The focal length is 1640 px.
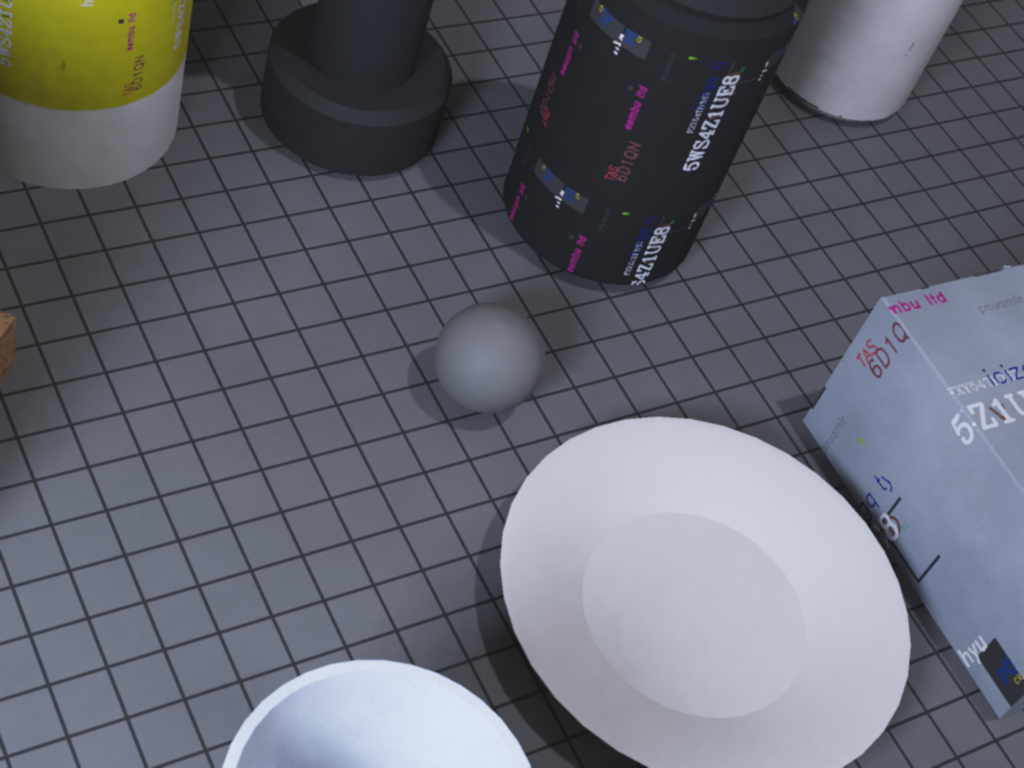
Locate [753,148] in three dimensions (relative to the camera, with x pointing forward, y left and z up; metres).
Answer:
(0.731, -0.107, 0.105)

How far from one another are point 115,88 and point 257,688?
8.76 inches

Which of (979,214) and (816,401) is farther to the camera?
(979,214)

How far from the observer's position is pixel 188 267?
1.992 feet

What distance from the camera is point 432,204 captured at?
2.162 feet

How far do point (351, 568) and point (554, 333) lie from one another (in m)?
0.138

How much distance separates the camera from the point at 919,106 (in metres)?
0.780

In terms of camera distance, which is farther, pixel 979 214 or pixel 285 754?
pixel 979 214

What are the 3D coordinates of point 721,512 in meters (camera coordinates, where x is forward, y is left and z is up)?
(0.590, -0.075, -0.046)

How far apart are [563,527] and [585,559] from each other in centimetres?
1.4

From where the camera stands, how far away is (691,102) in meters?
0.575

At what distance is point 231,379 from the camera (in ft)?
1.904

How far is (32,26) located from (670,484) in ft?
0.890

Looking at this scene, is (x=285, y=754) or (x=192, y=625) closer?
(x=285, y=754)

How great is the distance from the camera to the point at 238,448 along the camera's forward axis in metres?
0.563

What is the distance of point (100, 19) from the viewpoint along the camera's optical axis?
0.558m

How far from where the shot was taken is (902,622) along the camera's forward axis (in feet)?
1.849
